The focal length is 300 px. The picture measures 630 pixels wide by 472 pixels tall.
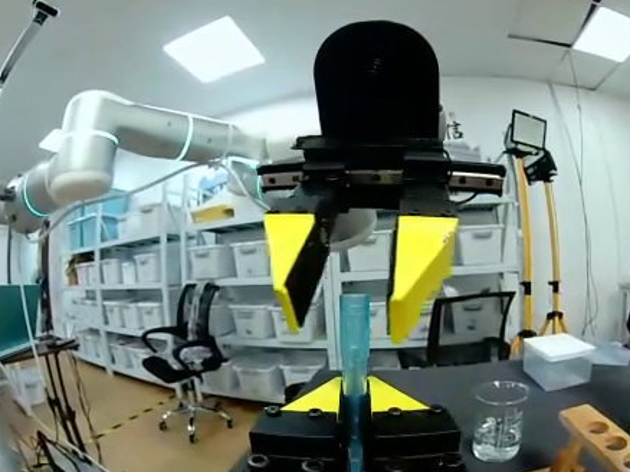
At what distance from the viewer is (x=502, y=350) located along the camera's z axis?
1.212 m

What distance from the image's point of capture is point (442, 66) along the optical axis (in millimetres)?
2128

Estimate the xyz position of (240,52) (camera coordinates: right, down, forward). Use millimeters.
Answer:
(-603, -1400, 1966)

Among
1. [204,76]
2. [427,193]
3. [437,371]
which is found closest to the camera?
[427,193]

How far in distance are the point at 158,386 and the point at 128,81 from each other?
273.4 centimetres

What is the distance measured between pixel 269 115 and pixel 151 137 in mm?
2430

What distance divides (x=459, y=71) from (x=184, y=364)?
2.973 m

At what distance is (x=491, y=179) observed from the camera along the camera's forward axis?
137 millimetres

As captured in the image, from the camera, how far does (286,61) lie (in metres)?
2.180

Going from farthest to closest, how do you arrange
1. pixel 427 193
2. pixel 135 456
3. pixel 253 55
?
pixel 253 55, pixel 135 456, pixel 427 193

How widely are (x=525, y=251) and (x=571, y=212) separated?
99.8cm

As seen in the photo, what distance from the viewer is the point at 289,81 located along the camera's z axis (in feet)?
8.068

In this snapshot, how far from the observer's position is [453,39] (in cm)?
176.0

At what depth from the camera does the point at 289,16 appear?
1.663 m

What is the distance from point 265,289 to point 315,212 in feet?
7.698

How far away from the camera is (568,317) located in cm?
170.0

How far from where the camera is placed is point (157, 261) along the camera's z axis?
231.6cm

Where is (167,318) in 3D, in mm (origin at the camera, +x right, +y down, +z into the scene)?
(-1213, 623, 2189)

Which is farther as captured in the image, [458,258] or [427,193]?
[458,258]

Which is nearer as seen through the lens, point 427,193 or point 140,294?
point 427,193

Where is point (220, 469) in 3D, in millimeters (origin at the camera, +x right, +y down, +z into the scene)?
(-534, 1149, 1152)

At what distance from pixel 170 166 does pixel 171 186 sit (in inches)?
17.78

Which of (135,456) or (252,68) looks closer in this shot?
(135,456)
